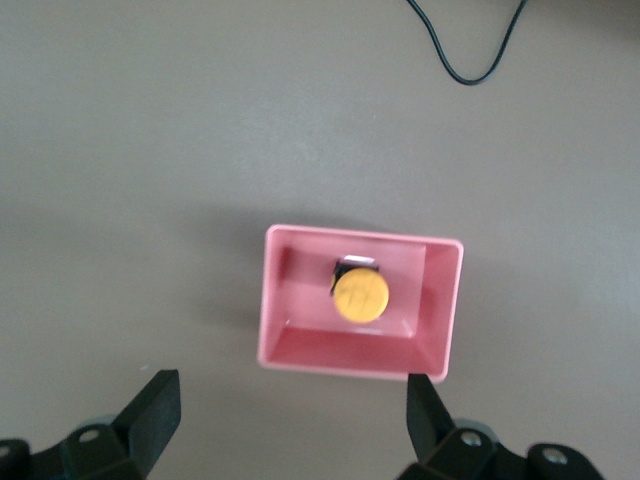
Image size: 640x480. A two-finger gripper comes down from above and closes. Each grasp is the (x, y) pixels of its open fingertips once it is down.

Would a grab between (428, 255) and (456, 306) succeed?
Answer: No

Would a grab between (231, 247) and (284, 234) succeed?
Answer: No

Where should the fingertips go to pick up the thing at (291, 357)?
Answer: [[347, 387], [348, 323]]

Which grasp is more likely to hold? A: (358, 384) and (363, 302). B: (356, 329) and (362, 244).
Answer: B

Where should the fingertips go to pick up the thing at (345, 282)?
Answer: [[322, 302], [395, 273]]

